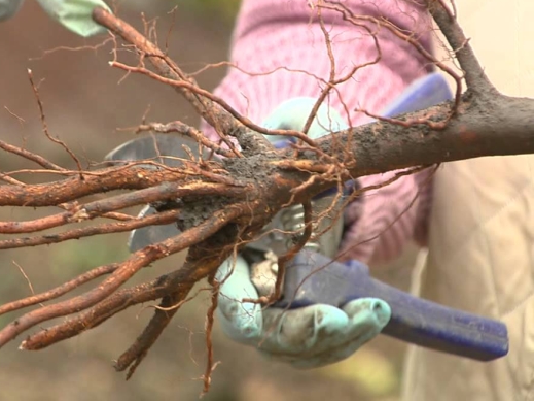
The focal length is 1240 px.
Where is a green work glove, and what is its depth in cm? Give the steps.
Location: (303, 323)
Edges: (294, 100), (298, 366)
Apparent size = √((298 − 294)² + (366 − 100)²) = 266 px
Physical size ≈ 11.9 cm
Distance = focal length × physical size ÷ apparent size = 1240 × 11.9 ÷ 266 = 55.5 cm
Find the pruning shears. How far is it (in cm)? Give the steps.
Location: (347, 274)
Edges: (125, 144), (507, 342)
Apparent size = √((507 − 125)² + (342 − 144)²) = 430 px
Physical size ≈ 18.9 cm
Distance = focal length × physical size ÷ apparent size = 1240 × 18.9 ÷ 430 = 54.5 cm
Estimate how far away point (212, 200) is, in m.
0.492
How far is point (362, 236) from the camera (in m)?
0.609
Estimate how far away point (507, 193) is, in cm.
58.2
